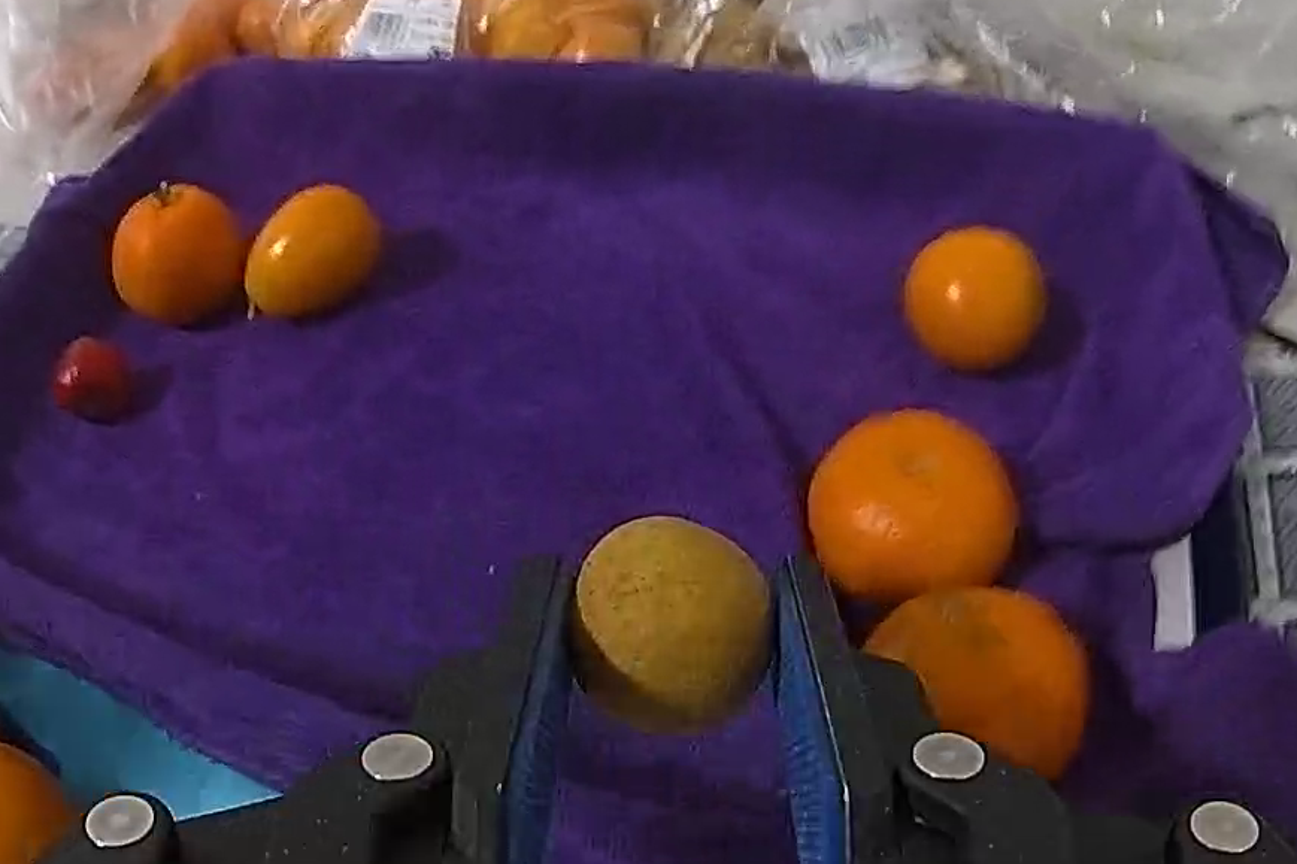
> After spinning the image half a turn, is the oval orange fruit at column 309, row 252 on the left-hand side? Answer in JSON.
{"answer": "no"}
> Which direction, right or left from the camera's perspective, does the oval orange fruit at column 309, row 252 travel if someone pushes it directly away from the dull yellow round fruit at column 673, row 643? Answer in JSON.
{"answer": "left"}
